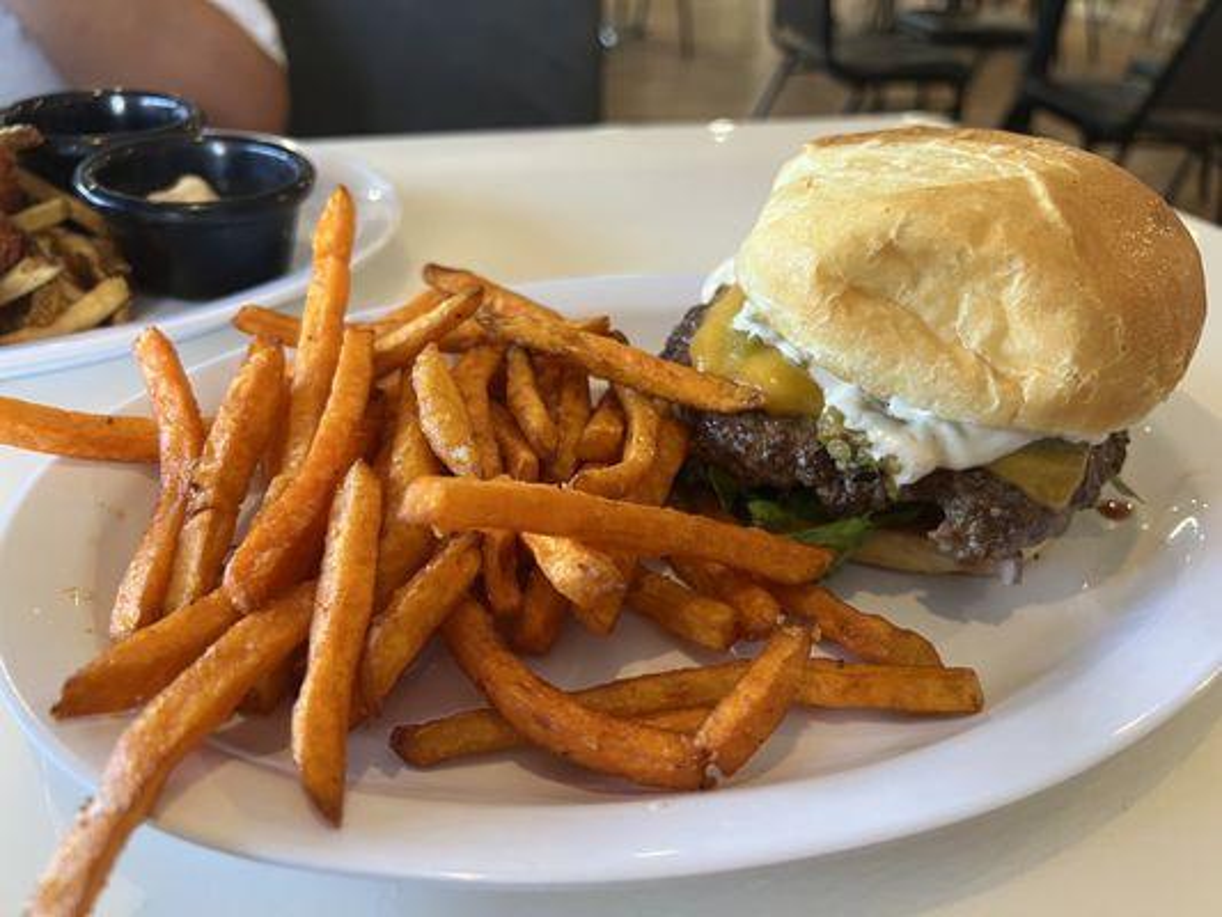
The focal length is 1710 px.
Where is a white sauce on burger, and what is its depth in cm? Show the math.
Pixel: (881, 416)
Edges: (702, 296), (987, 464)
Apparent size = sqrt((987 - 702)**2 + (464 - 296)**2) = 331 px
True size ~ 7.6 cm
Depth = focal length * true size / apparent size = 1710 * 7.6 / 331 = 39.3 cm
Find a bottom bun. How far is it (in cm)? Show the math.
Pixel: (927, 555)
Edges: (858, 549), (1021, 569)
Apparent size = sqrt((1021 - 858)**2 + (569 - 549)**2) = 164 px
True size ~ 4.0 cm
Depth = focal length * true size / apparent size = 1710 * 4.0 / 164 = 41.7 cm
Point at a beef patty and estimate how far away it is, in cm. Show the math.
Pixel: (851, 494)
Edges: (686, 420), (1067, 521)
Apparent size = sqrt((1067 - 686)**2 + (521 - 420)**2) = 394 px
True size ~ 9.4 cm
Depth = focal length * true size / apparent size = 1710 * 9.4 / 394 = 40.8 cm
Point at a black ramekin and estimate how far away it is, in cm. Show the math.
Pixel: (200, 228)
Edges: (74, 189), (296, 214)
Apparent size = sqrt((296 - 74)**2 + (214 - 189)**2) = 223 px
True size ~ 6.6 cm
Depth = focal length * true size / apparent size = 1710 * 6.6 / 223 = 50.6 cm
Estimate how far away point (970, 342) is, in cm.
38.6
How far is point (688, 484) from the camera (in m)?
0.435
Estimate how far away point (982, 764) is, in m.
0.329
